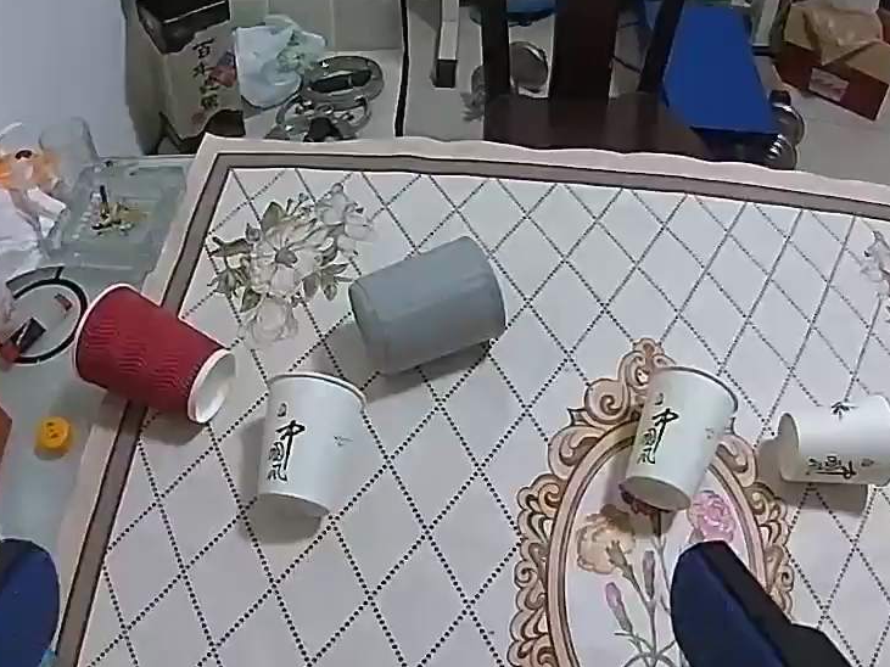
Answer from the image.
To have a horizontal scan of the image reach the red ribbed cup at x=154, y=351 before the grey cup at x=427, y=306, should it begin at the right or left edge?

left

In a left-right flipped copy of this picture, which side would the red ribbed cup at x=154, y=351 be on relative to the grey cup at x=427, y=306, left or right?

right

